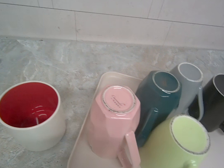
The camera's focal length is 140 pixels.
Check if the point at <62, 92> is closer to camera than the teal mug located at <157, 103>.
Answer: no
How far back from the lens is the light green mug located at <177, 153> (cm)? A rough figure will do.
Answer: 16
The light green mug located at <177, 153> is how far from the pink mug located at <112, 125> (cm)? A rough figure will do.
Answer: 9
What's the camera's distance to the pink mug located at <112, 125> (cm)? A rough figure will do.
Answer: 17
